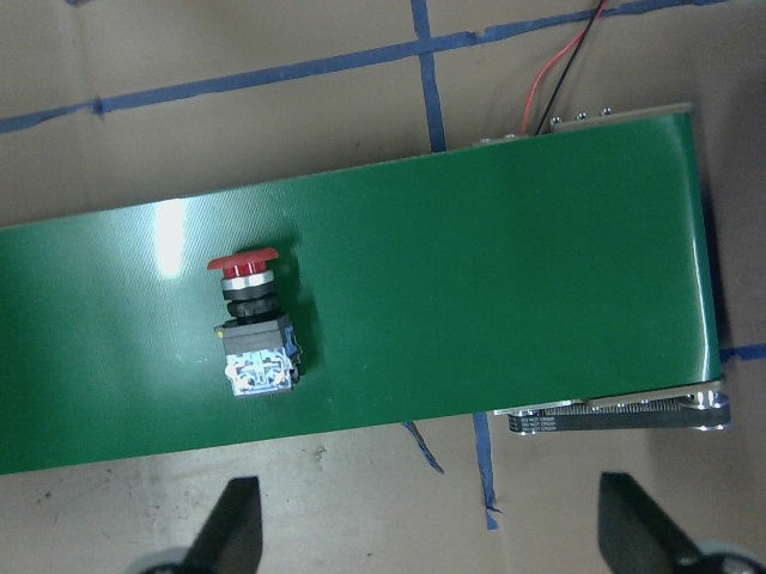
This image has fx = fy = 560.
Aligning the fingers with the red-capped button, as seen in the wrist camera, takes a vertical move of 5.4 cm up.
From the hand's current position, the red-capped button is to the left.
